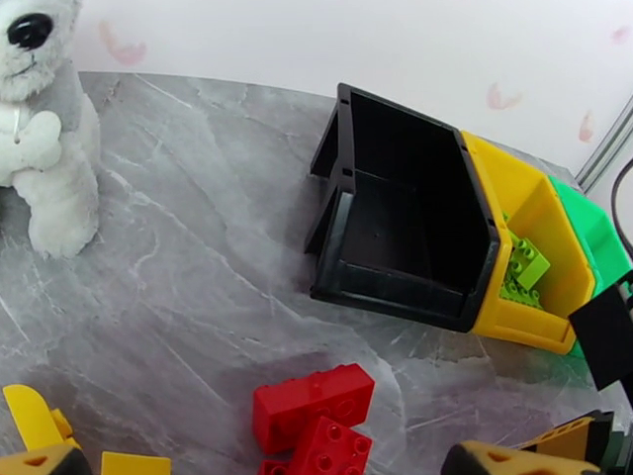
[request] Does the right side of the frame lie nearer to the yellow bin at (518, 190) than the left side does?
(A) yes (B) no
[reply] (A)
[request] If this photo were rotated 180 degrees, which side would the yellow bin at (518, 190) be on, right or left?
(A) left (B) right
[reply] (A)
